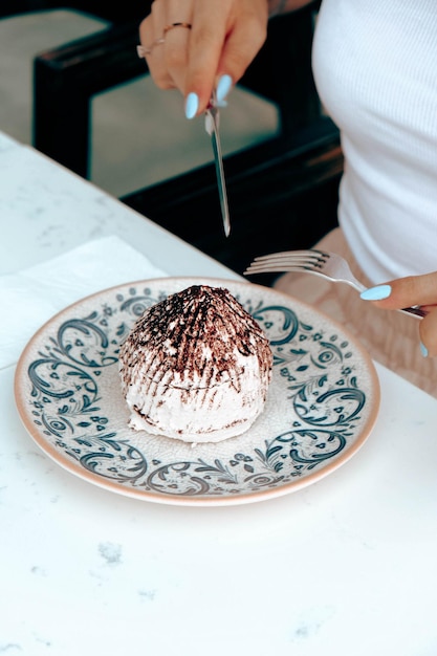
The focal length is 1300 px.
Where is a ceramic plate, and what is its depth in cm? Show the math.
Position in the image: (178, 469)
Edges: (15, 394), (376, 410)
Apparent size = √((376 - 15)² + (410 - 394)²) = 361 px
Physical size ≈ 21.8 cm
Distance from the camera = focal length × physical size / apparent size = 1300 × 21.8 / 361 = 78.5 cm
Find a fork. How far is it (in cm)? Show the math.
Position in the image: (315, 267)
Edges: (255, 259), (424, 313)
Apparent size = √((424 - 255)² + (313 - 259)²) = 177 px
Physical size ≈ 11.2 cm
Distance from the camera = focal length × physical size / apparent size = 1300 × 11.2 / 177 = 82.3 cm
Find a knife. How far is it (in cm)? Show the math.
Position in the image: (218, 158)
Edges: (213, 93), (227, 236)
Apparent size = √((227 - 213)² + (236 - 93)²) = 144 px
Physical size ≈ 10.0 cm
Distance from the camera = focal length × physical size / apparent size = 1300 × 10.0 / 144 = 90.3 cm
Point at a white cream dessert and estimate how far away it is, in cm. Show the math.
Position in the image: (195, 367)
Edges: (159, 434), (233, 298)
Apparent size = √((233 - 159)² + (434 - 298)²) = 155 px
Physical size ≈ 9.1 cm
Distance from the camera = focal length × physical size / apparent size = 1300 × 9.1 / 155 = 76.3 cm
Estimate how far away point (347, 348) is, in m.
0.83
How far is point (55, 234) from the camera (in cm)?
97.8
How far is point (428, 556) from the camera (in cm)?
70.8
